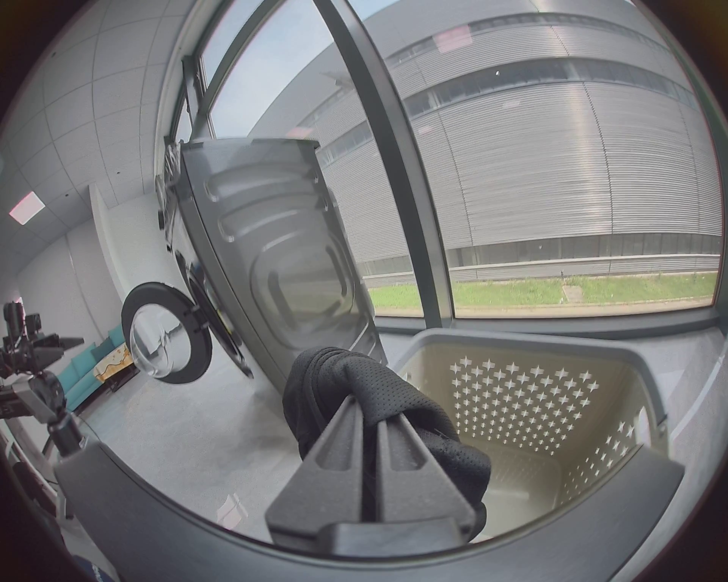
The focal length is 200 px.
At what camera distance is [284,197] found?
0.413m

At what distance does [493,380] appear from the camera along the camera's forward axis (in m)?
0.295

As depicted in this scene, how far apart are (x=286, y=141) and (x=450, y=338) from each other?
58.5cm

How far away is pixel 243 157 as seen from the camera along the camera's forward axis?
327 mm

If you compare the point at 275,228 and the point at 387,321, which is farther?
the point at 387,321

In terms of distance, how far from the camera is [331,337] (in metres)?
0.515

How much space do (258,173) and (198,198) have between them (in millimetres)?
146

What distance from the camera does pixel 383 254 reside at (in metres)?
0.864

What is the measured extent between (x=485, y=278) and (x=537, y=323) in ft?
0.917

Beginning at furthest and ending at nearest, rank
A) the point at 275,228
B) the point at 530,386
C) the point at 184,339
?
the point at 184,339
the point at 275,228
the point at 530,386

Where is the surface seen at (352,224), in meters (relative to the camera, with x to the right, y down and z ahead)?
(-0.057, -0.307, 0.881)

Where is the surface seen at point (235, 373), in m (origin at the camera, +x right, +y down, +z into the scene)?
(-0.816, 0.517, 1.059)

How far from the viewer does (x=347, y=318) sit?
22.46 inches

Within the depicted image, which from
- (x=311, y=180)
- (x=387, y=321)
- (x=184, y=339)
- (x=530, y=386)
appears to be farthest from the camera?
(x=387, y=321)

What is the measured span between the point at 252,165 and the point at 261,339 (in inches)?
14.63

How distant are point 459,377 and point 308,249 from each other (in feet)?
1.430

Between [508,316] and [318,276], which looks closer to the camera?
[318,276]

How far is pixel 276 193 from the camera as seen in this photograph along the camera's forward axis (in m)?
0.397

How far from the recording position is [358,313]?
0.608m

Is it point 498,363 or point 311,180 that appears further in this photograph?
point 311,180

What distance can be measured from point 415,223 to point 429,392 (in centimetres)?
46.9

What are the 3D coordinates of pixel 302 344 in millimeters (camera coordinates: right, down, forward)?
(-145, 125, 444)

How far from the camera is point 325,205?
51.3 cm
